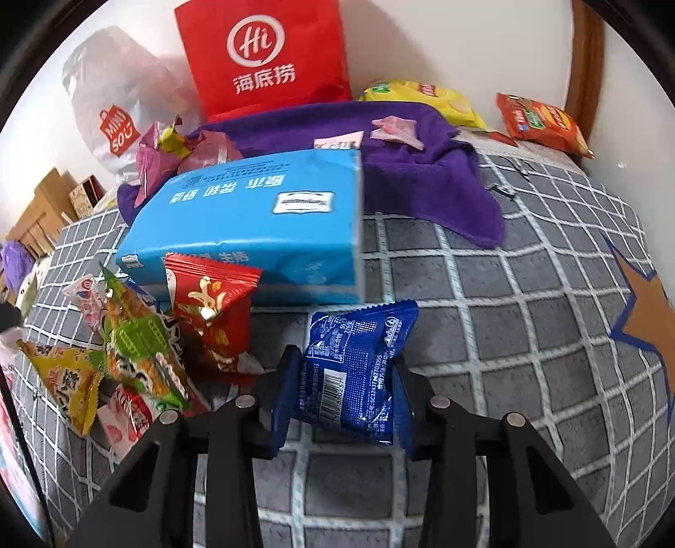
Query: In the actual world, the surface at x=231, y=369 is how far from the surface at x=154, y=112? Tell me briefly.
Result: Straight line: 42.0 cm.
Query: So how far away from us is the surface at x=233, y=358 in this picture? Answer in a sentence.
Result: That's 11.6 cm.
Query: Now find how far the surface at x=541, y=260 is from the surface at x=197, y=123. Tell me briefly.
Result: About 50.2 cm apart.
Query: Work out how far the surface at x=179, y=191 is from the surface at x=233, y=358. Tell me briefly.
Result: 11.3 cm
Query: Give me the range from the camera to the surface at x=197, y=123. Tell me briefly.
Result: Depth: 32.6 cm.
Query: Give me the depth of the surface at x=231, y=369. Tell me briefly.
Result: Close to 11.9 cm.
Query: What distance separates the surface at x=179, y=191 from the camera? Tell me briefly.
Result: Roughly 13.7 cm.
Query: please estimate depth for the surface at x=541, y=260
Answer in a sentence.
Result: It's 14.8 cm away.
